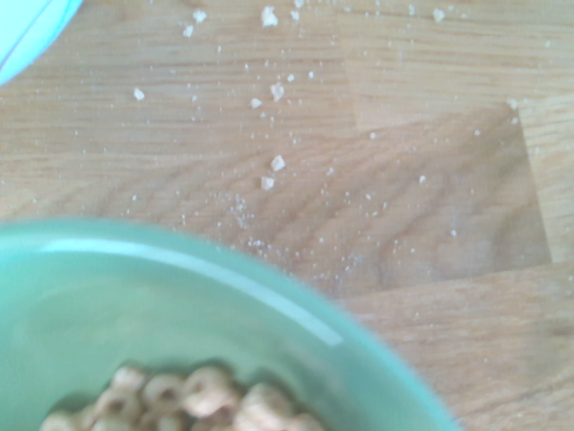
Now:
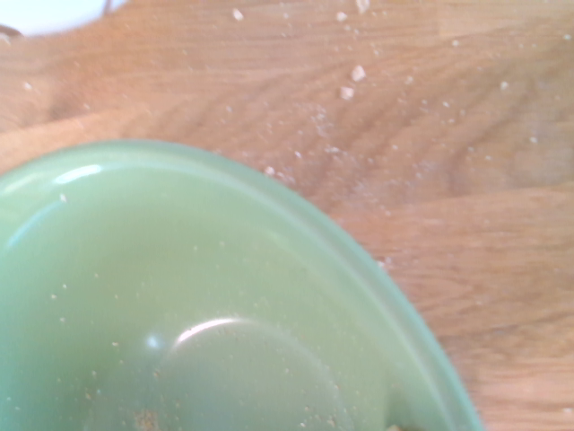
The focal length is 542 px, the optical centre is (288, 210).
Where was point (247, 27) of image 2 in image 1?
[150, 108]
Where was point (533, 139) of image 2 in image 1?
[453, 232]
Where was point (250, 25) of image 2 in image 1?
[154, 106]
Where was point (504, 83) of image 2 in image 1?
[422, 177]
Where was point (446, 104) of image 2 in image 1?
[368, 196]
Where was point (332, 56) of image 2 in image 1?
[249, 143]
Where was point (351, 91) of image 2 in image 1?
[271, 181]
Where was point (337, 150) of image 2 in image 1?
[261, 243]
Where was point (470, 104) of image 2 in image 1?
[392, 196]
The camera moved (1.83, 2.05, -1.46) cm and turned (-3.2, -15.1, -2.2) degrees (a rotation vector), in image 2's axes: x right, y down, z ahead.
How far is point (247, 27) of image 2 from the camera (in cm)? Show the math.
In image 1: (150, 108)
Lens distortion: small
With the camera's turn undone = (150, 108) rotated by (3.2, 15.1, 2.2) degrees = (299, 77)
Parallax in x = 299 - 247 = 52 px
Pixels from centre = 299 - 288 = 11 px
Depth = (focal length * move right - pixels from centre * move ahead) / parallax = (542 * 1.83 - 11 * (-1.46)) / 52 = (991.86 - (-16.06)) / 52 = 1007.92 / 52 = 19.4 cm
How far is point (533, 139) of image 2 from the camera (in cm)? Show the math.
In image 1: (453, 232)
Lens distortion: small
With the camera's turn undone = (453, 232) rotated by (3.2, 15.1, 2.2) degrees = (626, 213)
Parallax in x = 626 - 533 = 93 px
Pixels from centre = 626 - 288 = 338 px
Depth = (focal length * move right - pixels from centre * move ahead) / parallax = (542 * 1.83 - 338 * (-1.46)) / 93 = (991.86 - (-493.48)) / 93 = 1485.34 / 93 = 16.0 cm
